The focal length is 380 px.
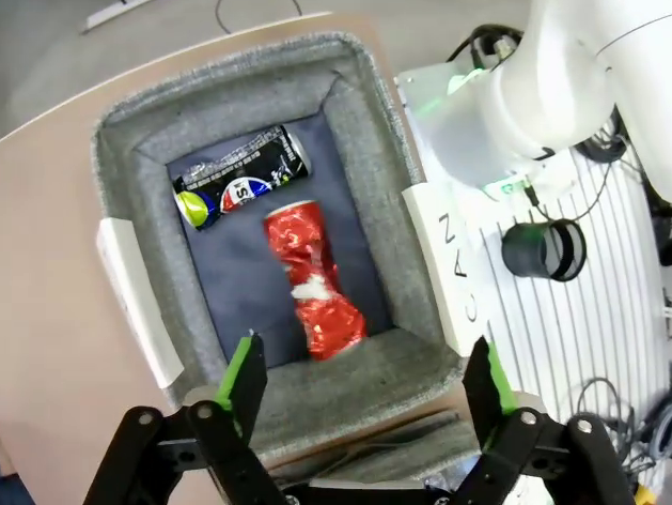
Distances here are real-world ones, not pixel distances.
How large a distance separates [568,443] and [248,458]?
84 mm

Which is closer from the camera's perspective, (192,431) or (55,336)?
(192,431)

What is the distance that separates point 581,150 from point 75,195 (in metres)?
0.67

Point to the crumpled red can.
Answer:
[313,278]

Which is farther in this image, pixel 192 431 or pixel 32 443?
pixel 32 443

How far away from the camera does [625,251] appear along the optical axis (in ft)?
1.60

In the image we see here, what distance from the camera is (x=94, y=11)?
93.7 centimetres

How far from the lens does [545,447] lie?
0.08 metres

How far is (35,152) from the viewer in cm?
31.8

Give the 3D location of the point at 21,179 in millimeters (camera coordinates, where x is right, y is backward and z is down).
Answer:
(-340, -314, -84)

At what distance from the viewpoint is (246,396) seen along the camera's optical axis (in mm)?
120

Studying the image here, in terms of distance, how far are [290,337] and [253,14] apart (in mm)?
1053

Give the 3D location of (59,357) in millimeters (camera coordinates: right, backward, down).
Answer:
(-280, -308, 102)

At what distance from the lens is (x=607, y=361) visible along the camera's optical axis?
0.47 meters

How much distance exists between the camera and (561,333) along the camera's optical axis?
460mm

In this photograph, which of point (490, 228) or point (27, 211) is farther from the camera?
point (490, 228)

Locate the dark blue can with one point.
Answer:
(238, 188)

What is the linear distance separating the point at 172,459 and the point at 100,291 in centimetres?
30.5

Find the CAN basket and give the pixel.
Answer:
(370, 155)

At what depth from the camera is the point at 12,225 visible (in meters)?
0.31
